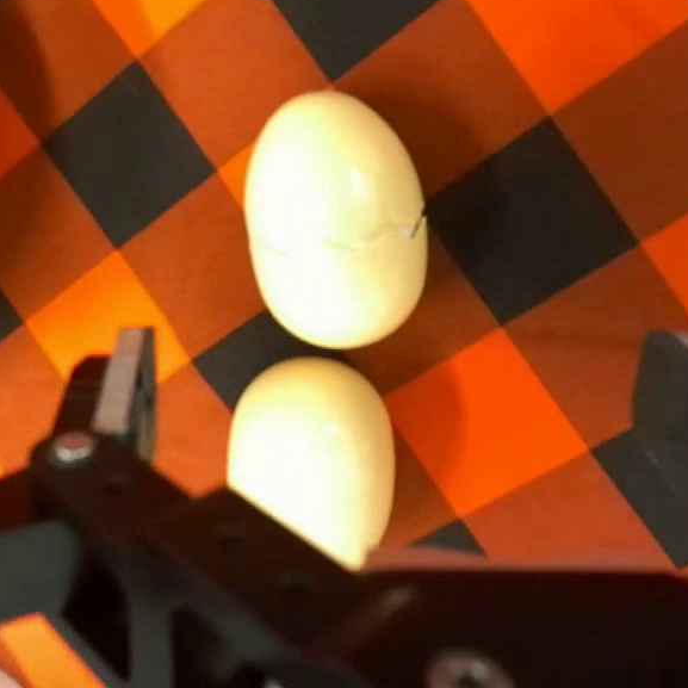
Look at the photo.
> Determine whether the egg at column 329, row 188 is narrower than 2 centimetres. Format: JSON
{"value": false}
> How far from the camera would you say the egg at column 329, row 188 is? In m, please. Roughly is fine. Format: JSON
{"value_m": 0.19}
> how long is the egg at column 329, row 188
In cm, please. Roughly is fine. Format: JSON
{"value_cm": 6}
